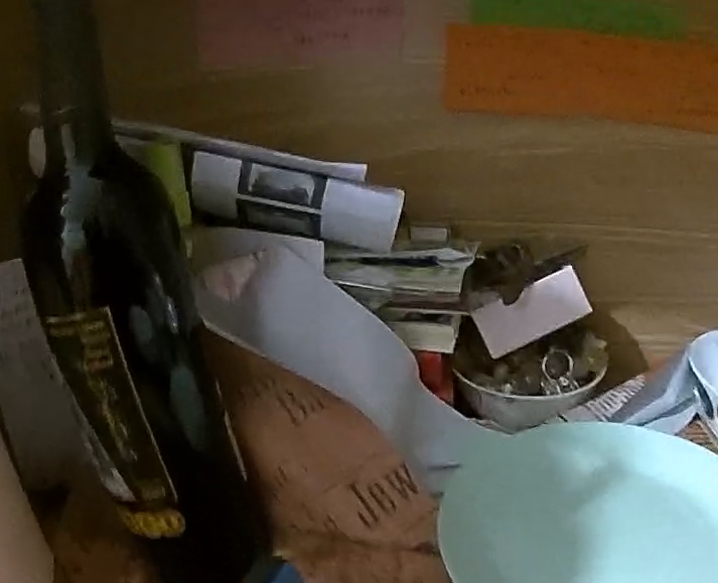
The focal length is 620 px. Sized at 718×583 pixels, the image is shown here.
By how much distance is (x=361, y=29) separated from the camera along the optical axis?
392mm

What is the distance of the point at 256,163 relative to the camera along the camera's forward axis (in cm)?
30.1

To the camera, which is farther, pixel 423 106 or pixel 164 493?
pixel 423 106

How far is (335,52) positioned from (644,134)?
219 mm

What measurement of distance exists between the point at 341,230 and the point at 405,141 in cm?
13.0

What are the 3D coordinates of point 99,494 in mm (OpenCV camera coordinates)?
(-150, 103, 309)

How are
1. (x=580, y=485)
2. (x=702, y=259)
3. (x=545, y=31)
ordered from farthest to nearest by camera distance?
(x=702, y=259) > (x=545, y=31) > (x=580, y=485)

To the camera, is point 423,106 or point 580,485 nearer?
point 580,485

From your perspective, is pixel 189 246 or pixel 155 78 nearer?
pixel 189 246

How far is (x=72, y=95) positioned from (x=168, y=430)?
142 millimetres

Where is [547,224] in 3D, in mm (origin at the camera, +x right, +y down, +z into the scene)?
(131, -50, 422)

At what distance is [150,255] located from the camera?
0.789ft

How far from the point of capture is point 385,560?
0.925ft

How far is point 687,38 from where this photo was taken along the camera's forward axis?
0.356 metres

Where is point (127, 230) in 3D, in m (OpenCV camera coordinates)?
(-0.093, -0.027, 0.234)

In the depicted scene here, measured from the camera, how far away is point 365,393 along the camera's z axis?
31.3cm

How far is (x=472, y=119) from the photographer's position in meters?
0.404

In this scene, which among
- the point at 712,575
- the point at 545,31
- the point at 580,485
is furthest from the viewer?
the point at 545,31

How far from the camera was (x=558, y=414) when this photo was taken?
0.361 m

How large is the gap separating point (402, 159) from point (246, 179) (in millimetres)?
148

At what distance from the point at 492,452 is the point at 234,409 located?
15.0cm

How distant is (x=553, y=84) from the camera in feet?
1.267

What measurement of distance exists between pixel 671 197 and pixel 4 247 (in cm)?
43.7
